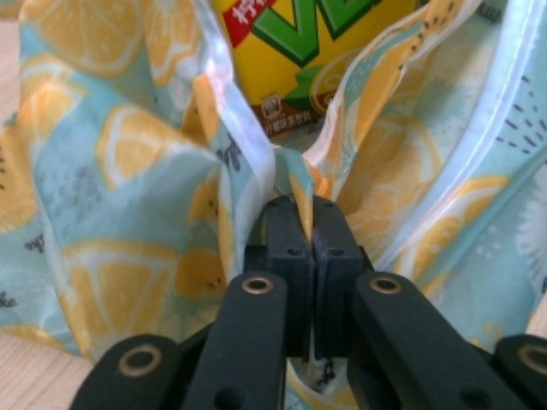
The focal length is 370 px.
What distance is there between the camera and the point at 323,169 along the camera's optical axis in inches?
4.23

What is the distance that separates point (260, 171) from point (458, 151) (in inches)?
2.06

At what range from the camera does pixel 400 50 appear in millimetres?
100

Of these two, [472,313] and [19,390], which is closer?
[472,313]

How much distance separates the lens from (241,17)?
0.369ft

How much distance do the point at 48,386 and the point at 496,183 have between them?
16.7 centimetres

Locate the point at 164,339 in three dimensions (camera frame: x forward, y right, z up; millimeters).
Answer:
(60, -18, -22)

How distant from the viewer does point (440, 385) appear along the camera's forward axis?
48 millimetres

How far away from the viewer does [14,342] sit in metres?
0.15

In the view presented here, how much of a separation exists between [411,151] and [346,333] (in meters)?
0.06

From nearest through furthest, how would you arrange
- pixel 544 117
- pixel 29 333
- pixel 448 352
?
pixel 448 352
pixel 544 117
pixel 29 333

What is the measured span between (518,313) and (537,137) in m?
0.05

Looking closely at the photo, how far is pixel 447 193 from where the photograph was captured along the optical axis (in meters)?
0.10

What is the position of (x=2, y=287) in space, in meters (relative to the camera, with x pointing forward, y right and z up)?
(0.122, -0.092, -0.028)

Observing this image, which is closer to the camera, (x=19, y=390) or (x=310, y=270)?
(x=310, y=270)

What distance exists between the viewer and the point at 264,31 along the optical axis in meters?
0.12

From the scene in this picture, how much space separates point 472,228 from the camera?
9.5cm

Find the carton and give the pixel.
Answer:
(301, 52)
